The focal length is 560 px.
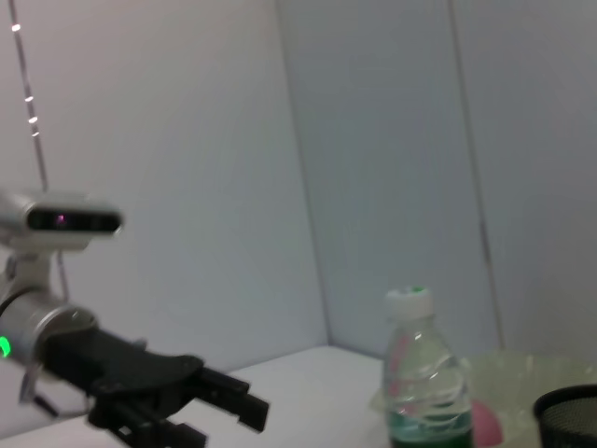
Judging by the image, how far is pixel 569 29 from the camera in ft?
1.668

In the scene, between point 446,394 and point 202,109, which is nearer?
point 446,394

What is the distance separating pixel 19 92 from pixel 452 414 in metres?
0.686

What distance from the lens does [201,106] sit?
2.915 feet

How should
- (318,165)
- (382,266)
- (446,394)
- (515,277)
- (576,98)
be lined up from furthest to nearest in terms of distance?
(318,165), (382,266), (515,277), (576,98), (446,394)

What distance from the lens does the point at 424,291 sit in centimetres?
39.2

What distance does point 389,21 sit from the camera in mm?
716

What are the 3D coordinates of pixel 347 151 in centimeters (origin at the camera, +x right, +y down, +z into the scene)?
(6.4, -11.1, 84.8)

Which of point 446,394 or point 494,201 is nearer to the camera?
point 446,394

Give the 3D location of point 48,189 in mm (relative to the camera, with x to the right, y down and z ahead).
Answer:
(-352, -49, 784)

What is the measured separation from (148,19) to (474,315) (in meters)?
0.626

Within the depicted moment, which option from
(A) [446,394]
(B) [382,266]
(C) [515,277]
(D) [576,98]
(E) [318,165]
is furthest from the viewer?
(E) [318,165]

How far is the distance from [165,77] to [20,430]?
539 millimetres

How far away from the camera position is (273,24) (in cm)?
95.3

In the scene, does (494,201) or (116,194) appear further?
(116,194)

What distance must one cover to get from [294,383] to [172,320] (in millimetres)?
213

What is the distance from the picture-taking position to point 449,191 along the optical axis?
2.215 feet

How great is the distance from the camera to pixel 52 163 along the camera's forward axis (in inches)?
30.95

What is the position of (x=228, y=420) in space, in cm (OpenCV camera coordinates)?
(-9.5, 24.2, 70.3)

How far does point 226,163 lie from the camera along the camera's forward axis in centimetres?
90.8

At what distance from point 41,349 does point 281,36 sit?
70.6 cm

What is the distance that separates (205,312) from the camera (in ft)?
2.940

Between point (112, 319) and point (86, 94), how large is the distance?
32.5 cm
